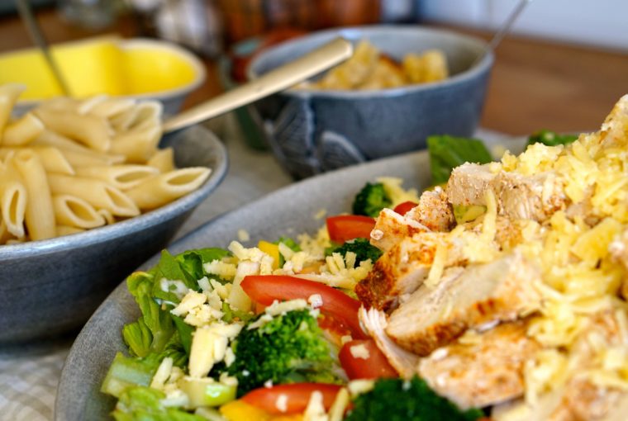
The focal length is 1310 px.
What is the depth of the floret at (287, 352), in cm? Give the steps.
Endpoints: (226, 369), (332, 352)
True size ≈ 3.8 cm
Size in pixels = sqrt((332 - 226)^2 + (369 - 352)^2) = 107 px
Depth = focal length * true size / size in pixels = 1310 * 3.8 / 107 = 46.5 cm
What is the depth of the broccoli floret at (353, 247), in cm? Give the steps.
Endpoints: (327, 256), (374, 246)
True size ≈ 2.0 cm
Size in pixels = sqrt((374 - 327)^2 + (256 - 246)^2) = 48 px
Depth = focal length * true size / size in pixels = 1310 * 2.0 / 48 = 54.6 cm
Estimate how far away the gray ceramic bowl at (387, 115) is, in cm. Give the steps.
Endpoints: (256, 118), (494, 58)
True size ≈ 13.6 cm
Size in pixels = sqrt((494 - 256)^2 + (118 - 58)^2) = 245 px
Depth = focal length * true size / size in pixels = 1310 * 13.6 / 245 = 72.7 cm
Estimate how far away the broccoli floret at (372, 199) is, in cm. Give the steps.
Endpoints: (352, 204), (392, 204)
True size ≈ 1.8 cm
Size in pixels = 392 - 352 = 40 px
Depth = focal length * true size / size in pixels = 1310 * 1.8 / 40 = 59.0 cm
